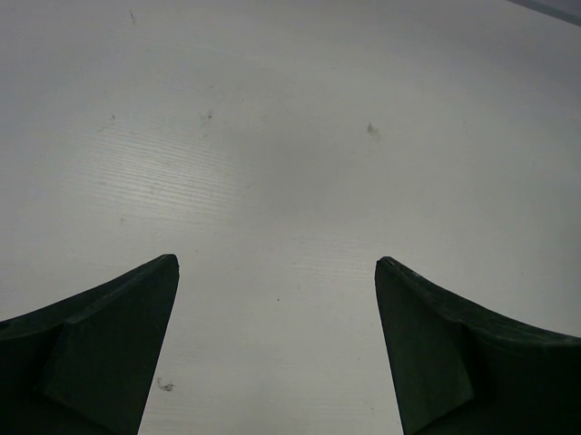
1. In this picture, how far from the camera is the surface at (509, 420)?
2.5 inches from the camera.
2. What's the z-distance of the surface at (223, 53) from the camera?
Roughly 15.5 inches from the viewpoint.
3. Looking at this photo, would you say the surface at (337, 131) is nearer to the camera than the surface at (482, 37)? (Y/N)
Y
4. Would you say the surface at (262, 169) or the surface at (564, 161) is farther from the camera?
My answer is the surface at (564, 161).
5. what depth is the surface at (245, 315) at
About 14.0 inches.
